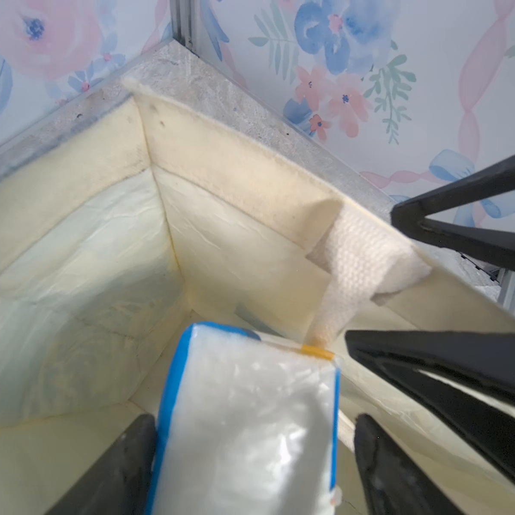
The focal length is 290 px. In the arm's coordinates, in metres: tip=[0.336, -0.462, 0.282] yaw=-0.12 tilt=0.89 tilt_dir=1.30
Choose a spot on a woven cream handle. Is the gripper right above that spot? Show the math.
Woven cream handle: pixel (353, 259)
Where the gripper would land: (256, 425)
Gap right in the picture ≈ 0.034 m
Gap up in the picture ≈ 0.052 m
Picture right, in the arm's axes = (cos(yaw), sin(yaw)) = (cos(-0.12), sin(-0.12)) = (0.993, -0.120)
Picture up, in the arm's axes = (-sin(yaw), cos(yaw)) = (0.120, 0.993)
Move = gap right * picture right + gap up * picture up = 0.034 * (0.993, -0.120) + 0.052 * (0.120, 0.993) = (0.040, 0.048) m
New position = tip + move = (0.336, -0.462) + (0.040, 0.048) = (0.376, -0.414) m
Distance to move = sqrt(0.040^2 + 0.048^2) = 0.062 m
Lined up (within 0.02 m)? 0.062 >= 0.02, so no
